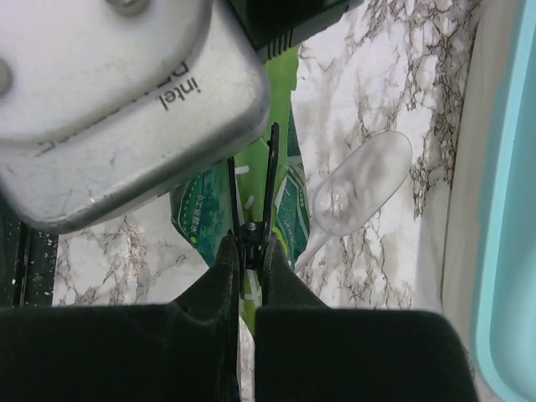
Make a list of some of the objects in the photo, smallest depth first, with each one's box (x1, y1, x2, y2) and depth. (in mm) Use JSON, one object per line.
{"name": "light blue tray", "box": [472, 0, 536, 402], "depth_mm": 277}
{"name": "clear plastic spoon", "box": [296, 131, 413, 270], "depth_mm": 363}

